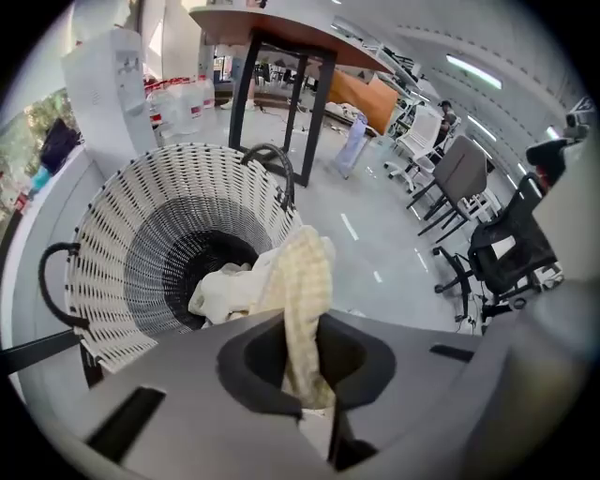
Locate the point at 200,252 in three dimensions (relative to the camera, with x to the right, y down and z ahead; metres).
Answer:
(-0.372, 0.052, 0.451)

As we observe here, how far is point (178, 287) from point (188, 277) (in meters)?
0.06

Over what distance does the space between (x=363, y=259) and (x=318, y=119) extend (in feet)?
2.46

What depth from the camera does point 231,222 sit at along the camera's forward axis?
397 mm

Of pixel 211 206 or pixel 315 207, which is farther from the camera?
pixel 315 207

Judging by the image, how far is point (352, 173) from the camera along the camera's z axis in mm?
1181

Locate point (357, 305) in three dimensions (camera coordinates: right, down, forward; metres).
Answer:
(0.255, 0.305, 0.584)

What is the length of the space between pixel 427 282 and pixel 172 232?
1426mm

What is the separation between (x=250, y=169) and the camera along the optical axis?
245 millimetres

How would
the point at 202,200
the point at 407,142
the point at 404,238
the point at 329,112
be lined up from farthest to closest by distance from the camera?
the point at 407,142 → the point at 404,238 → the point at 329,112 → the point at 202,200

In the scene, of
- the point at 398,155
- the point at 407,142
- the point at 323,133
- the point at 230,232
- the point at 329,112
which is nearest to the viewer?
the point at 230,232

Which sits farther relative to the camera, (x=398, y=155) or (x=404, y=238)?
(x=398, y=155)

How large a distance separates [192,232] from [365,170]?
154.2cm

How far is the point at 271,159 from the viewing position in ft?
3.05

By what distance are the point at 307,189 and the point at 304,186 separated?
0.03 m

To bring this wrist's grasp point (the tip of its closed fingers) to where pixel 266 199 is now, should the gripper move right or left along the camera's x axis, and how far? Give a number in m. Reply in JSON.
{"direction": "left", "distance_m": 0.074}

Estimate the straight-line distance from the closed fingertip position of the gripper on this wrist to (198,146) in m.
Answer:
0.36

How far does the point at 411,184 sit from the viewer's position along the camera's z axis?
4.569ft

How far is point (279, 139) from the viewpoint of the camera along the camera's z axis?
118.6 centimetres

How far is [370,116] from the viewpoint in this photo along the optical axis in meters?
0.72

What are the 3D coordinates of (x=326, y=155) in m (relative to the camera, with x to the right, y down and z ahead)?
(0.241, -0.804, 1.232)

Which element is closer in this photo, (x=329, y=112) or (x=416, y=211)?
(x=329, y=112)

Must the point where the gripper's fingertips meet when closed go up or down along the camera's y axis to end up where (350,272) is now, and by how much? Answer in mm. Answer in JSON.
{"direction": "down", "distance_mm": 113}

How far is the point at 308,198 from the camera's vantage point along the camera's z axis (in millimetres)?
838

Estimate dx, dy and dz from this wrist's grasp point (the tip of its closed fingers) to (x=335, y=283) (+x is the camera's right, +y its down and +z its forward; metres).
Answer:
(0.143, 0.150, 0.498)

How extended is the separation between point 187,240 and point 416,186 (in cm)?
258.0

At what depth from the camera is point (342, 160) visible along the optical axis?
91.7 centimetres
